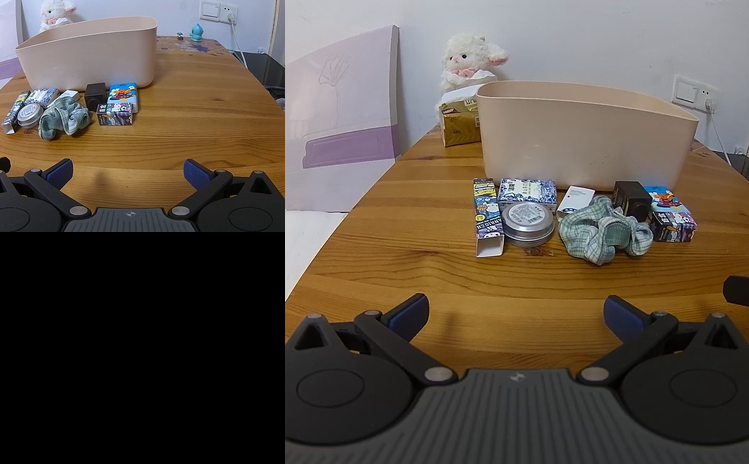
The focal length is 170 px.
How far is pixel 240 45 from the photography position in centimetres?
65.8

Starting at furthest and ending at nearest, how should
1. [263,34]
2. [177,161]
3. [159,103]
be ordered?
[263,34] → [159,103] → [177,161]

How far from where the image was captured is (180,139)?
23.3 cm

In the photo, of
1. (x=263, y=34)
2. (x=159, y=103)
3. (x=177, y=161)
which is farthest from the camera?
(x=263, y=34)

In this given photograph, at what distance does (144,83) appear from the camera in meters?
0.325

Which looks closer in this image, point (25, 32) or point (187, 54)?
point (187, 54)

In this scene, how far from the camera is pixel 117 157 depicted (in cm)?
21.3

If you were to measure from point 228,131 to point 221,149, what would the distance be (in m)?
0.039

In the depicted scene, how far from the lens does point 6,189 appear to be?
2.20 inches

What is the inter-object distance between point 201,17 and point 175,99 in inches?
20.10

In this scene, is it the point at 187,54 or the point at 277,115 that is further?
the point at 187,54

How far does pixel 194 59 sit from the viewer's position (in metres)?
0.462

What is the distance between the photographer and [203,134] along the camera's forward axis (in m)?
0.238

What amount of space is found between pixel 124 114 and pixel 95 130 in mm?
51

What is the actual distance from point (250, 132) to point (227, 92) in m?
0.112

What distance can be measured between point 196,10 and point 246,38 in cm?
27.2

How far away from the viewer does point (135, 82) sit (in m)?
0.314

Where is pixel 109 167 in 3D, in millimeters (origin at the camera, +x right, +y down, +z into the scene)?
(-39, 62, 201)

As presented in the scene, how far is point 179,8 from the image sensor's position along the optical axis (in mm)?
588

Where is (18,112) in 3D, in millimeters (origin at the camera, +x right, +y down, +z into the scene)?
(-225, -8, 259)

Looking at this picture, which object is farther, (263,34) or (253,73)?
(263,34)

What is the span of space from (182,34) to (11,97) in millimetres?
615

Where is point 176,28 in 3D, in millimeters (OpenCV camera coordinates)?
(142, -360, 643)
